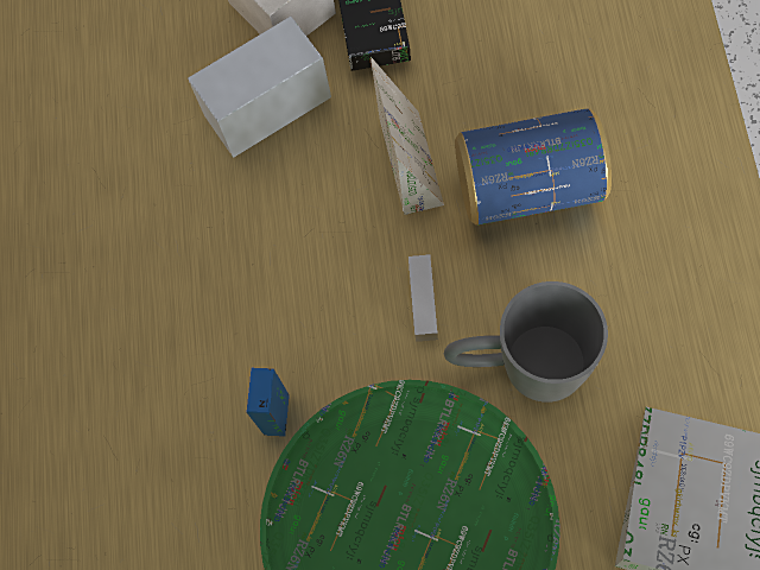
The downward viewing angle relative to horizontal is 70°.
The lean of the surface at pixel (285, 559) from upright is 63°.
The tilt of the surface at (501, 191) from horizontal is 48°.
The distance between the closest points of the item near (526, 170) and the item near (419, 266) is 4.1 cm.
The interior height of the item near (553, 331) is 7.8 cm.
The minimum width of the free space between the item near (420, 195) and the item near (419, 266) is 4.4 cm.
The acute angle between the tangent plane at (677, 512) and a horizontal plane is 21°.
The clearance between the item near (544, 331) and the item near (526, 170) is 7.6 cm.
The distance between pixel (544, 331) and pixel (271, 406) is 22.5 cm.
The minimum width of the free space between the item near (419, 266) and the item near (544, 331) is 2.6 cm.
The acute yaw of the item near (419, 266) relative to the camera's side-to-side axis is 86°.
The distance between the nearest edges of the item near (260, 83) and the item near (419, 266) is 16.5 cm.
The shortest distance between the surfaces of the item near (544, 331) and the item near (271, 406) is 12.2 cm.
